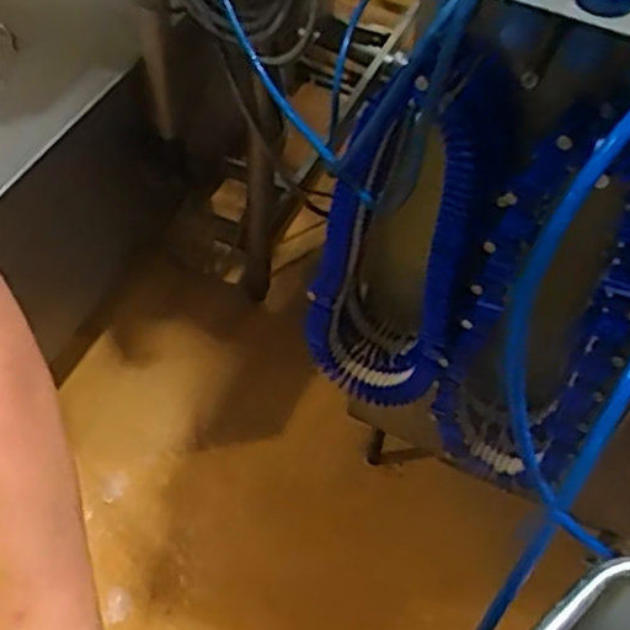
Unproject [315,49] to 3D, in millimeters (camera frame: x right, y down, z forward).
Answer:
(2, -721, 2165)

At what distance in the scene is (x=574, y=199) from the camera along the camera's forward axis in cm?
50.2

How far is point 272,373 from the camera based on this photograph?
1589 millimetres

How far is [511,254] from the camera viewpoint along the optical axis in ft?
2.40

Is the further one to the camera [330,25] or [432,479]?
[330,25]

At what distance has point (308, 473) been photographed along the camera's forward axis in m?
1.47

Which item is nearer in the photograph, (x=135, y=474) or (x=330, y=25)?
(x=135, y=474)

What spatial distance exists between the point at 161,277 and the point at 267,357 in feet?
0.96

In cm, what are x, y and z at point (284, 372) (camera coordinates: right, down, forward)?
(-6.0, 11.5, 159.1)

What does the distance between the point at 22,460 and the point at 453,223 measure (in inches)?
19.55

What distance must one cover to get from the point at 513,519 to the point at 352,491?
0.29 meters

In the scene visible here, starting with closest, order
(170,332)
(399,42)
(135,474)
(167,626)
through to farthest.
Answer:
1. (167,626)
2. (135,474)
3. (170,332)
4. (399,42)

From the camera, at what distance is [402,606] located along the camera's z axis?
131.0cm

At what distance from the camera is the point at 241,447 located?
1.50 meters

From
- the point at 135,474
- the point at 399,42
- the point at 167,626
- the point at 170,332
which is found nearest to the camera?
the point at 167,626

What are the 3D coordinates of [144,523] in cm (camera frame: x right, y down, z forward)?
(-29.4, 36.0, 136.6)

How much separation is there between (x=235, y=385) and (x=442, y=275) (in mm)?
826

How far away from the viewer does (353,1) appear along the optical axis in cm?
238.7

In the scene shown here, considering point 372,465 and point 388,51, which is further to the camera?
point 388,51

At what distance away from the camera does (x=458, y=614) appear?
4.219ft

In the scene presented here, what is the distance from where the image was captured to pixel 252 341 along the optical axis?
1640 millimetres

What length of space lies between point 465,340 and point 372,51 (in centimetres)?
141.7

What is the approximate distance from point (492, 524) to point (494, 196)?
0.81 metres
